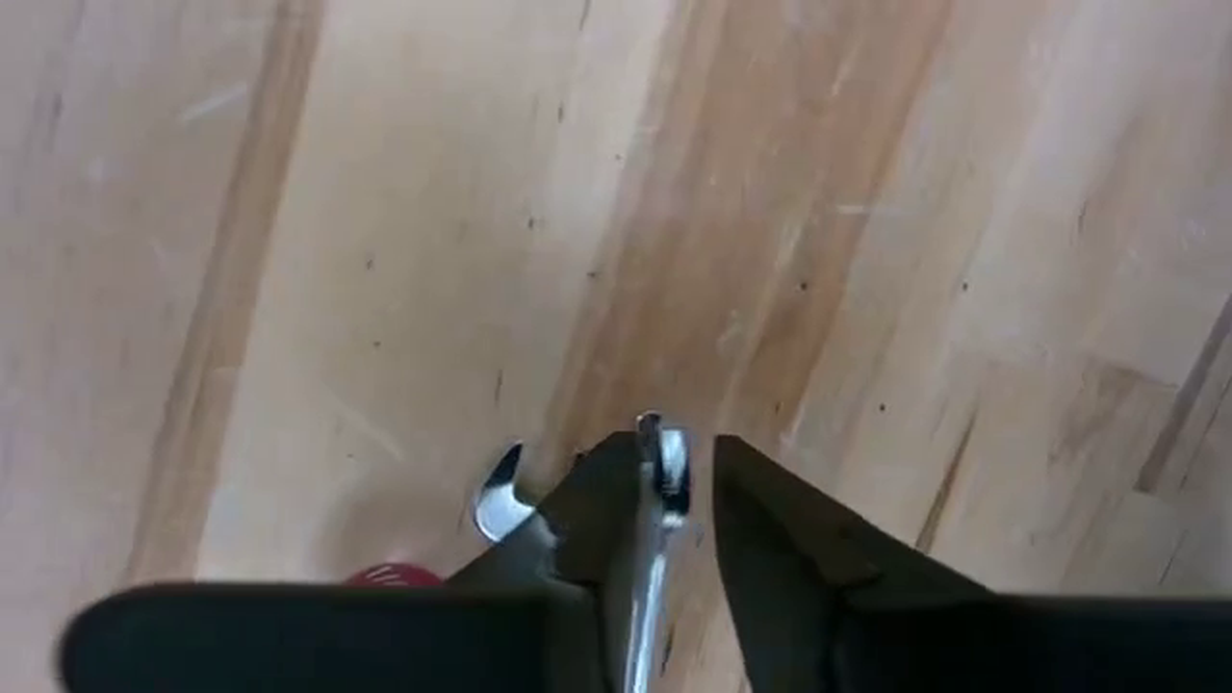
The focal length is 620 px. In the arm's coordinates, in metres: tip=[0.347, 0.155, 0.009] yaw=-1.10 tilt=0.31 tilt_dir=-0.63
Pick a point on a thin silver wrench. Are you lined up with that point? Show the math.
Thin silver wrench: pixel (655, 480)
Where the gripper would land: (669, 445)
Gap right in the image ≈ -0.003 m
Gap up in the image ≈ -0.006 m
Image right, in the arm's axes = (cos(yaw), sin(yaw)) = (cos(-1.10), sin(-1.10)) = (0.454, -0.891)
Image up, in the arm's axes = (-sin(yaw), cos(yaw)) = (0.891, 0.454)
Move = gap right × image right + gap up × image up = -0.003 × (0.454, -0.891) + (-0.006) × (0.891, 0.454) = (-0.007, 0.000) m
Target = tip + move = (0.347, 0.155) + (-0.007, 0.000) = (0.340, 0.155) m
Distance to move = √((-0.007)² + 0.000²) = 0.007 m
Lined up (within 0.02 m)? 0.007 < 0.02, so yes
